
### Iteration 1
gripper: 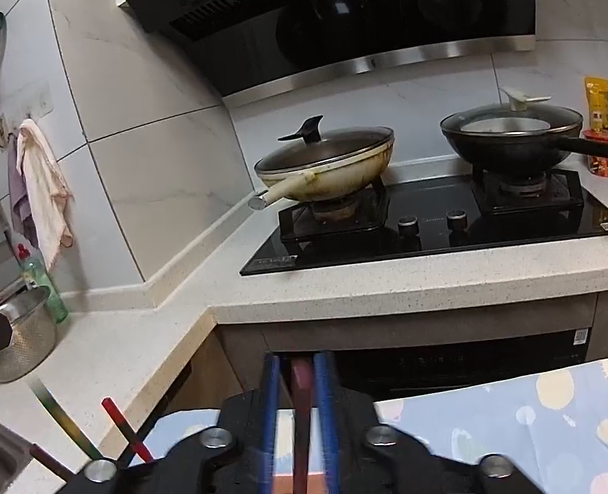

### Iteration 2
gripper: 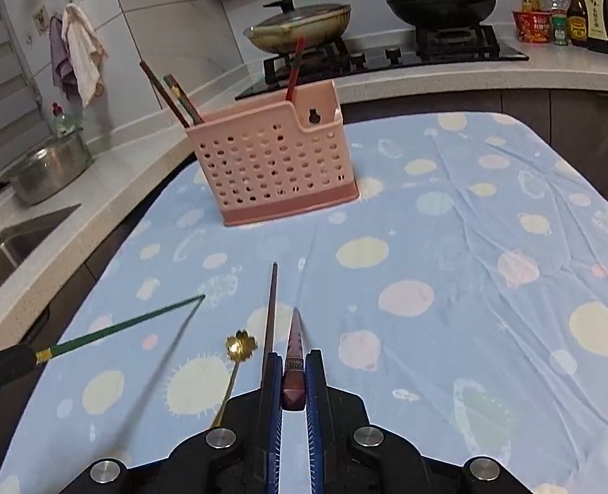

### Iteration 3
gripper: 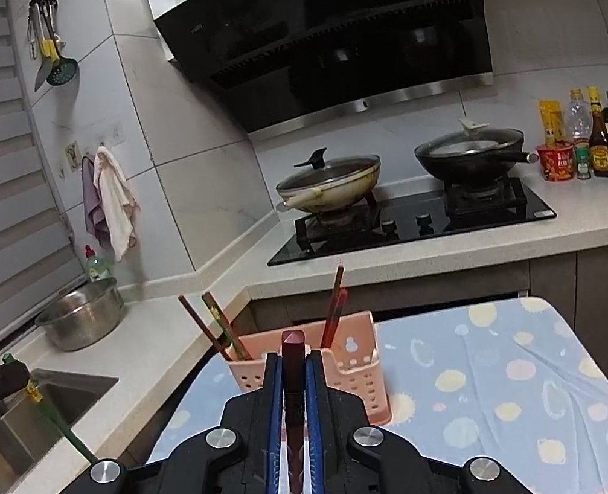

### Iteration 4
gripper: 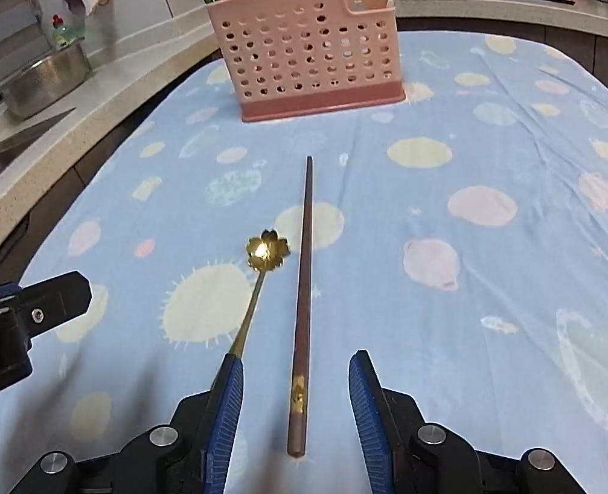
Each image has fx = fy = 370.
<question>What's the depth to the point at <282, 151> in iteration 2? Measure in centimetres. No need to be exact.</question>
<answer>43 centimetres from the camera.</answer>
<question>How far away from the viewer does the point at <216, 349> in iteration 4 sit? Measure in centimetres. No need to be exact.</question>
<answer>The point at <216, 349> in iteration 4 sits about 20 centimetres away.</answer>
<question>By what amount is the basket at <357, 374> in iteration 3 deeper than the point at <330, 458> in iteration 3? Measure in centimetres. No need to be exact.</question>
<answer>Estimated 36 centimetres.</answer>
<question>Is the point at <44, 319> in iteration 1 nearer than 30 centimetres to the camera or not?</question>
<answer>No</answer>
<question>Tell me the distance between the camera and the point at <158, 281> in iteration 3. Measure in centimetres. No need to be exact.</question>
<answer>Close to 103 centimetres.</answer>
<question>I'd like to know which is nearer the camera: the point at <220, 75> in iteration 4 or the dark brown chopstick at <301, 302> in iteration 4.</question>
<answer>The dark brown chopstick at <301, 302> in iteration 4 is nearer.</answer>
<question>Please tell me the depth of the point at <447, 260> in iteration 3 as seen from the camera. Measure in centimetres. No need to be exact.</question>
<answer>Estimated at 75 centimetres.</answer>
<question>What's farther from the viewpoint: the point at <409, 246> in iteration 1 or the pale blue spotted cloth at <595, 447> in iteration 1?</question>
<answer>The point at <409, 246> in iteration 1, by depth.</answer>
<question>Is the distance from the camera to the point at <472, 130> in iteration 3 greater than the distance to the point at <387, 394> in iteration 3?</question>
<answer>Yes</answer>
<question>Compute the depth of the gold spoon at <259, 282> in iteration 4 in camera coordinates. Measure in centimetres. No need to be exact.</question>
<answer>Its depth is about 23 centimetres.</answer>
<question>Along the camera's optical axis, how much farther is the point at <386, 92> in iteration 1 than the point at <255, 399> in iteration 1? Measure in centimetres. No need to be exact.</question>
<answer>Around 87 centimetres deeper.</answer>
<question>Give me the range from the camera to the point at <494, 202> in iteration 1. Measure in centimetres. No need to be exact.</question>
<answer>Its depth is about 70 centimetres.</answer>
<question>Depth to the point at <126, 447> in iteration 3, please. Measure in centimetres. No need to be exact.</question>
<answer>50 centimetres.</answer>
